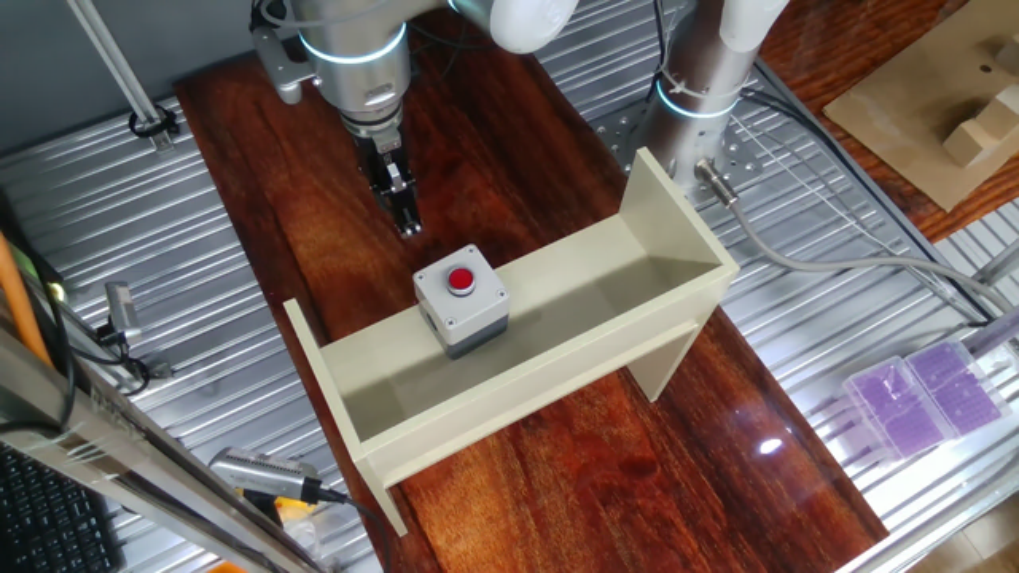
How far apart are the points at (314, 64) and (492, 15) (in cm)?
19.1
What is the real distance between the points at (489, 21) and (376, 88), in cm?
14.7
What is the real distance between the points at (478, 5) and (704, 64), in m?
0.469
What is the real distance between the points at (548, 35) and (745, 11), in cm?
35.8
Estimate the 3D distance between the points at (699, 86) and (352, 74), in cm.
53.6
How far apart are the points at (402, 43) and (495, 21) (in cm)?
13.3
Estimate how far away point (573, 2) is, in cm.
64.8
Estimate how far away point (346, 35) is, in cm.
64.8
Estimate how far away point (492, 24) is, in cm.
62.7
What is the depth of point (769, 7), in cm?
90.5
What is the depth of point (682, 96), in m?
1.053
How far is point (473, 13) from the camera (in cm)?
63.8
